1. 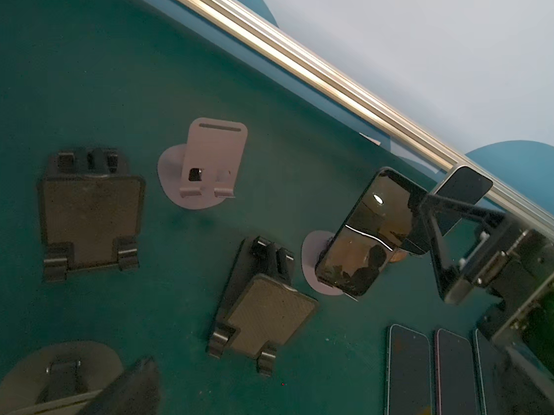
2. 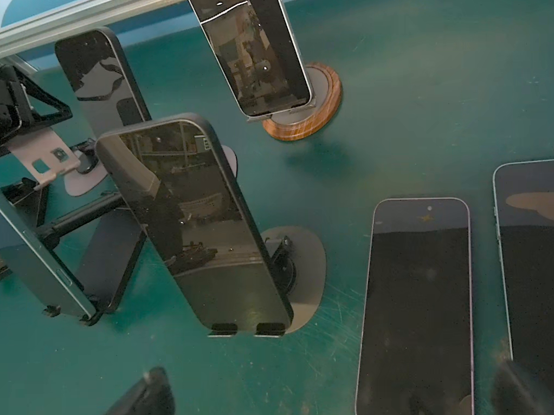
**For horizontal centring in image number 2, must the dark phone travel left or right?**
right

